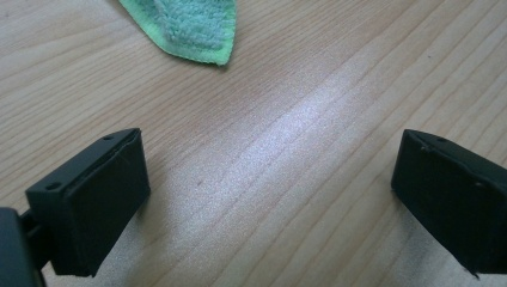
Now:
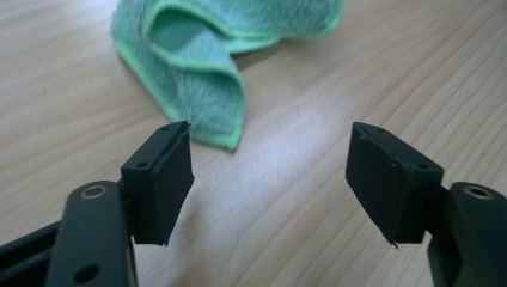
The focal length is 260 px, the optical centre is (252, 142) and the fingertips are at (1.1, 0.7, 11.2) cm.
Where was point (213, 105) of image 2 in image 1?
[197, 14]
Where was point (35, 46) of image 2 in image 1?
out of view
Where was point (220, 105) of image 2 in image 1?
[205, 14]
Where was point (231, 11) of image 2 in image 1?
out of view
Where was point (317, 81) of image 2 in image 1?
out of view
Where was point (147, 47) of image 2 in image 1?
out of view
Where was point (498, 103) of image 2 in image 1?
out of view
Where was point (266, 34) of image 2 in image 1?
out of view
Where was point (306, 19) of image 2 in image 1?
out of view
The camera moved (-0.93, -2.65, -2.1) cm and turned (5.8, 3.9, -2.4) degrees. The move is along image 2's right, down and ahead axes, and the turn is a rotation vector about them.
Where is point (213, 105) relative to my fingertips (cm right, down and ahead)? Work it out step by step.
In image 1: (197, 14)
Lens distortion: small
Corrected for the turn = (197, 14) rotated by (-5.8, -3.9, 2.4) degrees = (186, 41)
Shift in y = 41 - 105 = -64 px
Pixels from centre = 41 - 142 = -101 px
Depth = (focal length · move down - pixels from centre · move ahead) / shift = (260 · (-2.65) - (-101) · (-2.1)) / (-64) = (-689 - 212.1) / (-64) = -901.1 / (-64) = 14.1 cm
Right of the camera = (x - centre x) · depth / focal length = (213 - 252) · 14.1 / 260 = -2.1 cm
Down from the camera = (y - centre y) · depth / focal length = (105 - 142) · 14.1 / 260 = -2.0 cm
Offset = (right, down, depth) - fingertips = (-2.1, -2.0, 14.1) - (1.1, 0.7, 11.2) = (-3.2, -2.7, 2.9) cm
Between the fingers? no
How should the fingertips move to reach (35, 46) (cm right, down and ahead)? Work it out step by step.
In image 1: out of view, so can't triangulate
Depth by eye ≈ 16.4 cm
Right of the camera ≈ -13.9 cm
Down from the camera ≈ -6.2 cm
Offset = (right, down, depth) - fingertips = (-13.9, -6.2, 16.4) - (1.1, 0.7, 11.2) = (-15.0, -6.9, 5.2) cm
Between the fingers? no
